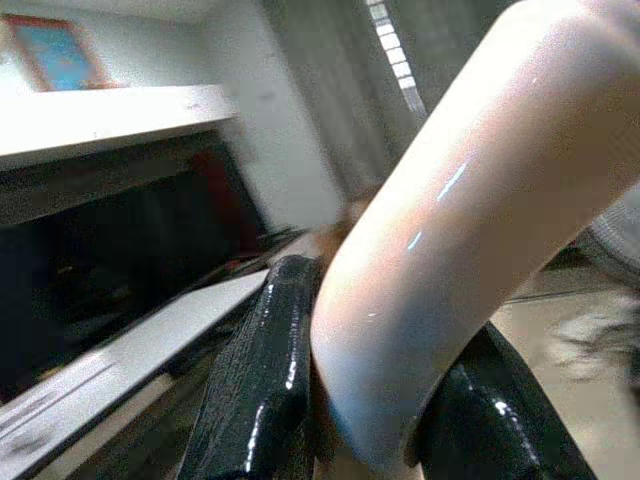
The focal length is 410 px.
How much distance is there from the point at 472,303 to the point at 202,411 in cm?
4.1

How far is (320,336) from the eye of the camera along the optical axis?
0.064 metres

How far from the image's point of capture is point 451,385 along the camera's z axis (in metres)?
0.060

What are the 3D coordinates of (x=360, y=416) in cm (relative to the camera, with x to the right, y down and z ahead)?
(0.6, 2.7, 6.1)

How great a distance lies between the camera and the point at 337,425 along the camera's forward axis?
0.062 metres

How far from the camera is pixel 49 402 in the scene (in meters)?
1.006

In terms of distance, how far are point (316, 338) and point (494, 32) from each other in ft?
0.182

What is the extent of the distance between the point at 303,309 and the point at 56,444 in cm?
102.3

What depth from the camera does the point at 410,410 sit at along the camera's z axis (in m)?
0.061

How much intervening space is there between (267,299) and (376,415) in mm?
25

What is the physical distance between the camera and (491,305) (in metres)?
0.059

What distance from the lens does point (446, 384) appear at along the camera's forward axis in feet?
0.199

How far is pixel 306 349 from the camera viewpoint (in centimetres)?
6.1

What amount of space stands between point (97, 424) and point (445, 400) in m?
1.020

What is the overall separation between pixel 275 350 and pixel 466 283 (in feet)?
0.095

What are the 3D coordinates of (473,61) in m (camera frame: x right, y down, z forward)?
(0.024, -0.027, 0.063)

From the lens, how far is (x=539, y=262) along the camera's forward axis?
59 millimetres

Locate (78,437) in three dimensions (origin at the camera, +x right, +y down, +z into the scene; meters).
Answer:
(-0.505, 0.424, 0.846)
